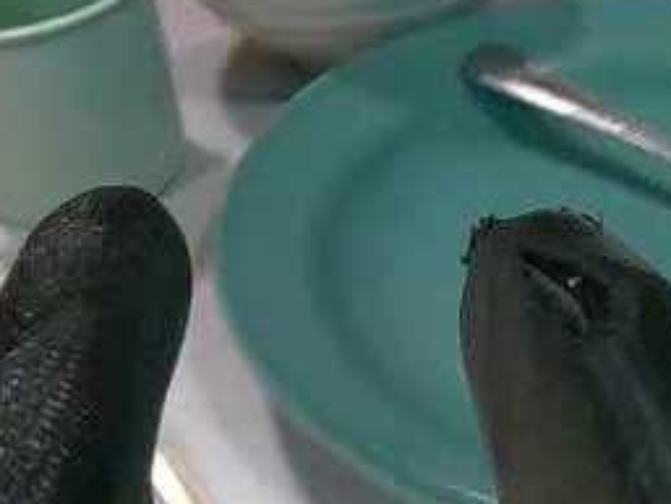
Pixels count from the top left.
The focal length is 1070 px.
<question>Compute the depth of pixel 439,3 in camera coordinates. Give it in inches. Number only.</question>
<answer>13.9</answer>
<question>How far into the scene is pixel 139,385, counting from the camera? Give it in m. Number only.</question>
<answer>0.075</answer>
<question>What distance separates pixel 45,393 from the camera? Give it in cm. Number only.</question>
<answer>6.7</answer>
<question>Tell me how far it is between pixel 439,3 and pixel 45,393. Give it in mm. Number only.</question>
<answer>306</answer>
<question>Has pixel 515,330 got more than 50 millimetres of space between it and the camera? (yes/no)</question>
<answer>yes</answer>
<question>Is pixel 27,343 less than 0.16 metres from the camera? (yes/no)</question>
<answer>yes</answer>
